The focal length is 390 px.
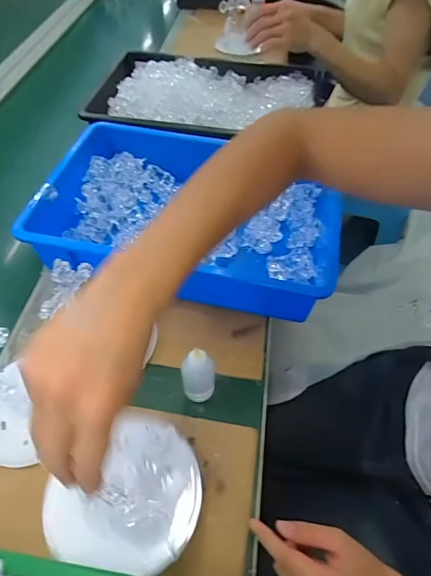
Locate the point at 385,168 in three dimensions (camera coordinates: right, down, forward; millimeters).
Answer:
(131, -92, 297)

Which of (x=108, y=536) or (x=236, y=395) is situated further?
(x=236, y=395)

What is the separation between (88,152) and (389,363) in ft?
1.91

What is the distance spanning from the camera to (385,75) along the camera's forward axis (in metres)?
0.83

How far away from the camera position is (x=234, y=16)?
3.306ft

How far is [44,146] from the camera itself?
143.6 centimetres

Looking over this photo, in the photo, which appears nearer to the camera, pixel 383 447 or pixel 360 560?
pixel 360 560

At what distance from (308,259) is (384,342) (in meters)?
0.68

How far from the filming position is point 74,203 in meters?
0.60

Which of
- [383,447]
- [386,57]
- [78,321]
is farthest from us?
[386,57]

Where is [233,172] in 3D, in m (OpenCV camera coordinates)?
(0.015, -0.092, 0.307)

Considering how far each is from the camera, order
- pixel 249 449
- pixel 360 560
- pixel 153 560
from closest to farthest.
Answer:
pixel 153 560, pixel 360 560, pixel 249 449

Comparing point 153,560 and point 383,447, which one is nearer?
point 153,560

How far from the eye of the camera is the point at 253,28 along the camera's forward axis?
70.8 centimetres

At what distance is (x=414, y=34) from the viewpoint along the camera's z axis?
0.75 m

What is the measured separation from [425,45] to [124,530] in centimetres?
97.7

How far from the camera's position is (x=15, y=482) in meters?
0.41

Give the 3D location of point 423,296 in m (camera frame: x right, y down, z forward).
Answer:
(0.610, 0.025, 1.131)

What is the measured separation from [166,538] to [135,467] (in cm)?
6.0

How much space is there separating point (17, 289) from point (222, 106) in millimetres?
1247

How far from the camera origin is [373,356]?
2.072 feet

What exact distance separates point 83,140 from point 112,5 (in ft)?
4.63

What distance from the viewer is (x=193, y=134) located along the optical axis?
0.62 m
